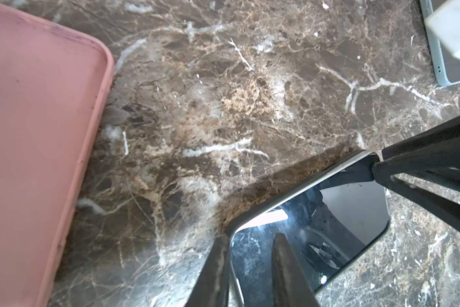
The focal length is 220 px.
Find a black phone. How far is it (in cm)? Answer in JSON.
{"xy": [331, 216], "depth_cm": 16.9}
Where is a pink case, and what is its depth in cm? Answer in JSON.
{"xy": [28, 73], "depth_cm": 10.6}
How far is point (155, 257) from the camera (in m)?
0.123
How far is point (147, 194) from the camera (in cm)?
12.5
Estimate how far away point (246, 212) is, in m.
0.146
